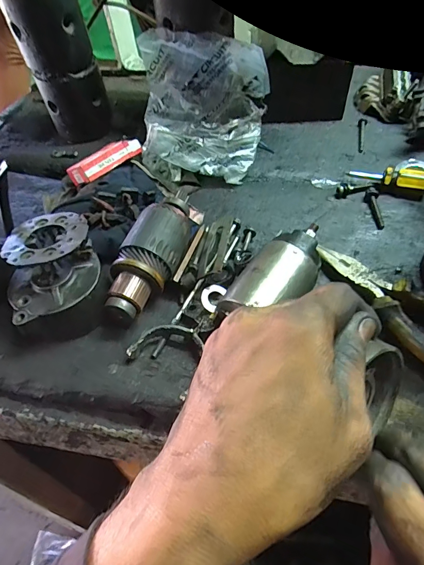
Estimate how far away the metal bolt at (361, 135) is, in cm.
45.8
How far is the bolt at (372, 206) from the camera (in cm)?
38.0
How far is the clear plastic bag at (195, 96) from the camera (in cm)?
42.0
